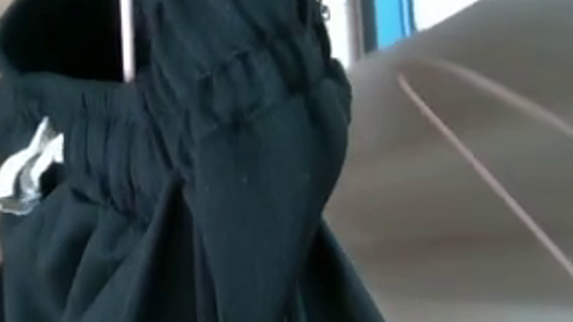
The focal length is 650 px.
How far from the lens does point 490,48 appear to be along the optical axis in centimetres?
88.7

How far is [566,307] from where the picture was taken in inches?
30.13

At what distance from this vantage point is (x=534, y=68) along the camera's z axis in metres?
0.82

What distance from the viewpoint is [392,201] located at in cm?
111.2

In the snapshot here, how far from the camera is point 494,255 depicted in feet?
2.89

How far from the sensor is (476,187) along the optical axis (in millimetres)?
923

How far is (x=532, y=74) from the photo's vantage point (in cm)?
82.5

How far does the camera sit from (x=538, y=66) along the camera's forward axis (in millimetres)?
813

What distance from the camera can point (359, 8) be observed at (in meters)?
1.42
